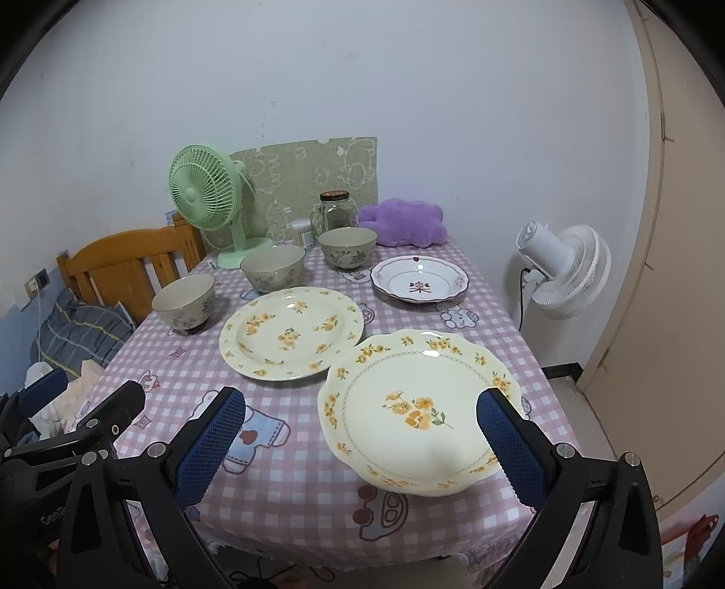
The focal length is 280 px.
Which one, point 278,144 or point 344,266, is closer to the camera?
point 344,266

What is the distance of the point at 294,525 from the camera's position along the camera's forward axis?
7.39 inches

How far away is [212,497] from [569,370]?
156.2cm

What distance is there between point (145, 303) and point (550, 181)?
1.53 metres

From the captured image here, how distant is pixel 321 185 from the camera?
0.70 m

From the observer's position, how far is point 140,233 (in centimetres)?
71.7

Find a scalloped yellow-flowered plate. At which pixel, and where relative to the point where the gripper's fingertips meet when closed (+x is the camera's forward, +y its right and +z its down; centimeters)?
(417, 408), offset (16.0, 6.2, 7.1)

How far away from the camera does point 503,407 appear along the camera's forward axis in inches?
3.55

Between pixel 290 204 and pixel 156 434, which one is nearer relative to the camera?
pixel 156 434

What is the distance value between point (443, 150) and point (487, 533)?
795 mm

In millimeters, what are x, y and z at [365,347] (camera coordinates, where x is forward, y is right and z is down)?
(338, 6, 45)

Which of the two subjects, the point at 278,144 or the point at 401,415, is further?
the point at 278,144

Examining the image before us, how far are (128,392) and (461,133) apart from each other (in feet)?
2.72

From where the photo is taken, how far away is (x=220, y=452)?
0.08 meters

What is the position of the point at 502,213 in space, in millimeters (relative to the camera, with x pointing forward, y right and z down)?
(730, 431, -293)

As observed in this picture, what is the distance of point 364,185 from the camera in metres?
0.70

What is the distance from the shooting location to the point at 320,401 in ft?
0.88

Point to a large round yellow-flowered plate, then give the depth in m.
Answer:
[290, 332], 0.412 m

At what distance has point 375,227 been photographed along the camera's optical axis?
67.8 cm

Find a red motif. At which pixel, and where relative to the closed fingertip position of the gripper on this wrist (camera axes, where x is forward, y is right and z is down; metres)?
(419, 285), offset (0.386, 0.111, -0.084)
